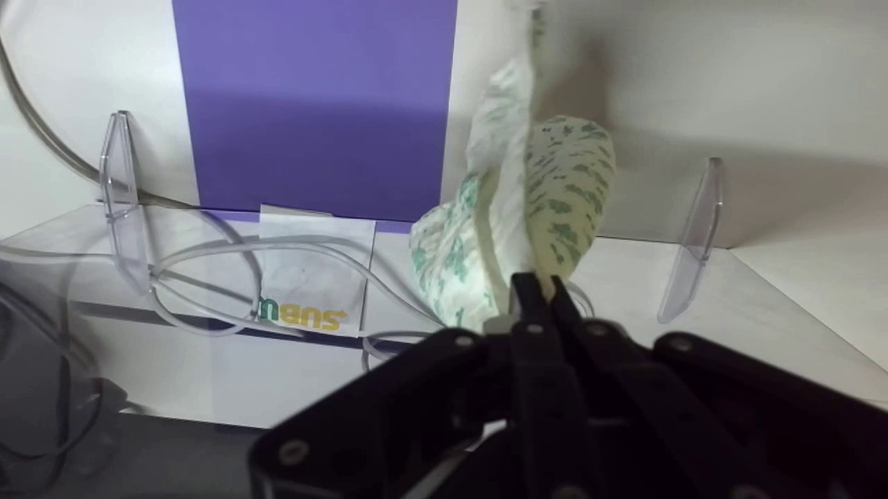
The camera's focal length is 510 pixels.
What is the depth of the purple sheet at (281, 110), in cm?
50.4
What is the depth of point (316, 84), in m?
0.495
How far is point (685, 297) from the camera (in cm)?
57.0
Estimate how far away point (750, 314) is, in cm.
62.0
